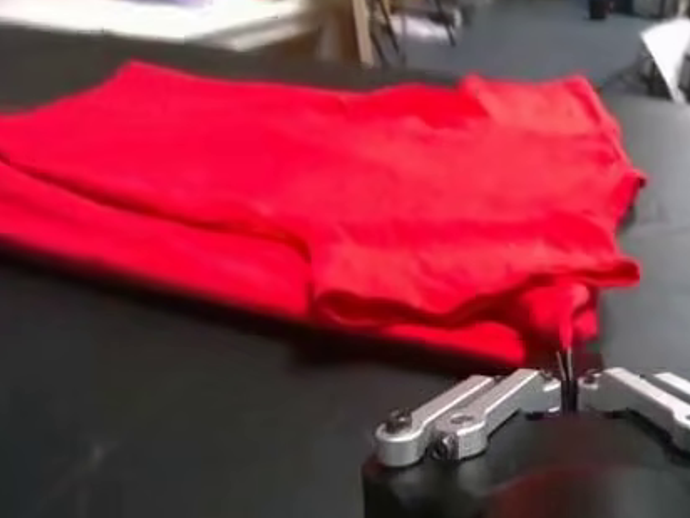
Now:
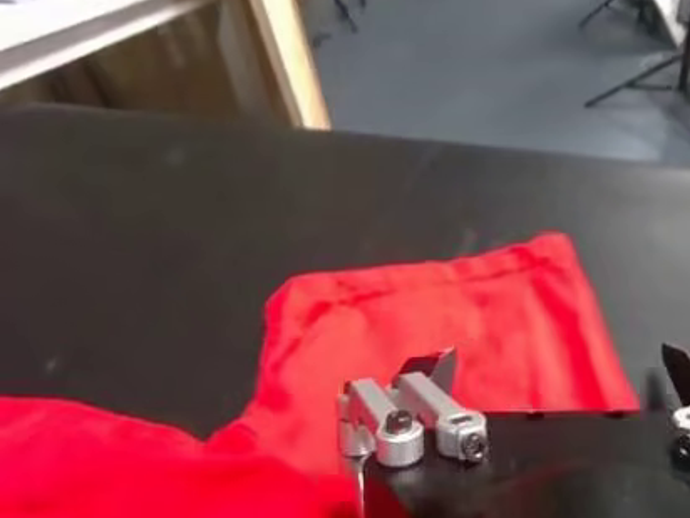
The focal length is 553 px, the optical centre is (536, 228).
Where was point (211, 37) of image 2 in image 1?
[311, 53]
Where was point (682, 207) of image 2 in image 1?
[646, 110]
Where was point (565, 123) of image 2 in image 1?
hidden
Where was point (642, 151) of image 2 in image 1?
hidden
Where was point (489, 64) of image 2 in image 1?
hidden
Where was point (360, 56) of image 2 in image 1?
hidden
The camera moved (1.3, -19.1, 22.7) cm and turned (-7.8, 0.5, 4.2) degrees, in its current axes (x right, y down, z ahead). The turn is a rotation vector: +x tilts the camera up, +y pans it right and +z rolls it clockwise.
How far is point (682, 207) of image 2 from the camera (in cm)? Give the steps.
Same point in image 1: (646, 110)
Lens distortion: small
With the camera's turn undone = (646, 110) rotated by (7.8, -0.5, -4.2) degrees = (633, 21)
Parallax in y = 21 - 207 = -186 px
Pixels from centre = 21 - 228 = -207 px
Depth = (focal length · move down - pixels from centre · move ahead) / parallax = (553 · (-19.1) - (-207) · 22.7) / (-186) = (-10562.3 - (-4698.9)) / (-186) = -5863.4 / (-186) = 31.5 cm
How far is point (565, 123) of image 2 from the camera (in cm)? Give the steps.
Same point in image 1: hidden, so can't triangulate
Depth by eye ≈ 211.3 cm
